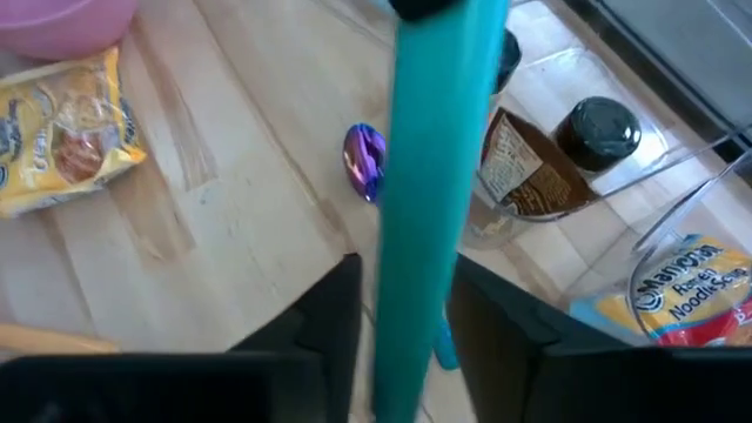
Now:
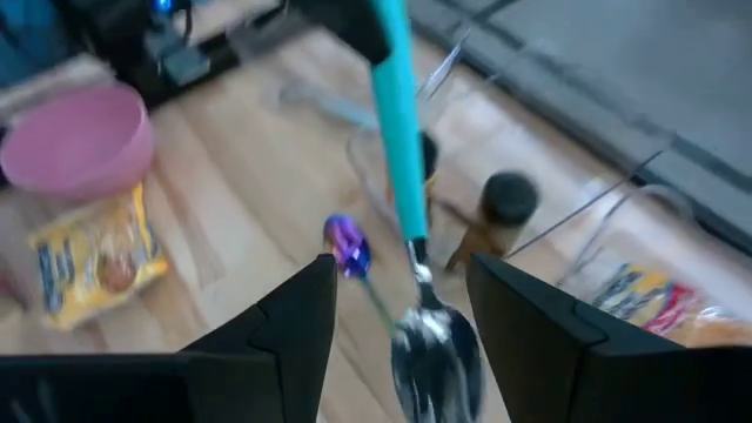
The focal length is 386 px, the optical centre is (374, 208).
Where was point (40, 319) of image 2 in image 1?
out of view
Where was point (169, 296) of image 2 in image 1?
[145, 192]
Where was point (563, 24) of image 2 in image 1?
out of view
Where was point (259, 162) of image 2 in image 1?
[268, 46]
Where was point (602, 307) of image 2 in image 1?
[666, 282]
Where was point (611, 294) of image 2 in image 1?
[683, 266]
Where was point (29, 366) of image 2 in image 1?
on the gripper
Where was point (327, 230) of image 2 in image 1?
[348, 142]
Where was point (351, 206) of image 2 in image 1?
[376, 118]
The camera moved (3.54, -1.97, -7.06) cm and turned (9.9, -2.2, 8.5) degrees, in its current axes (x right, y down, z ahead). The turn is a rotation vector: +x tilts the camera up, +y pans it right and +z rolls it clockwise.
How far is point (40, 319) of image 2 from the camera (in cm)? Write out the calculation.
Same point in image 1: out of view, so can't triangulate
Depth ≈ 38.3 cm
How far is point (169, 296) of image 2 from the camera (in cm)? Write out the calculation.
Same point in image 1: (145, 192)
Lens distortion: small
Without the rotation = (145, 192) rotated by (-9.9, 2.2, -8.5) degrees = (166, 291)
Disparity in y = 291 - 296 = -5 px, too small to triangulate
Depth ≈ 38.9 cm
